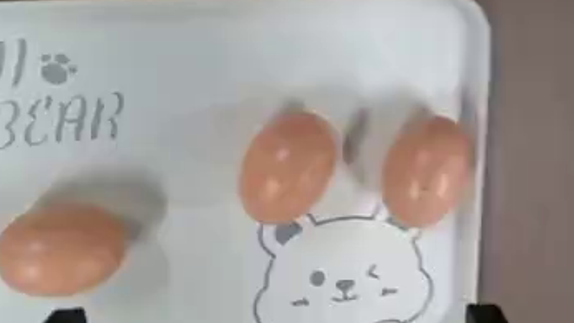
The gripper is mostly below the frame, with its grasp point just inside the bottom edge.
[request] With depth held fixed, what translation aligns the gripper with the tray at (x=138, y=98)? Roughly is fine. Tell me briefly.
[reply] Shift it 8 centimeters to the left and 3 centimeters up.
[request] Question for the scene: gripper goes 29 centimeters ahead in its facing direction — is the tray at (x=138, y=98) still beyond it?
[reply] No
[request] left or right to line up w/ the brown egg at (x=60, y=247)? Tell me briefly.
[reply] The brown egg at (x=60, y=247)? left.
[request] How far is the brown egg at (x=60, y=247) beyond where the jaws currently end, along the gripper axis? Roughly is fine. Tell me briefly.
[reply] Estimated 14 centimeters.
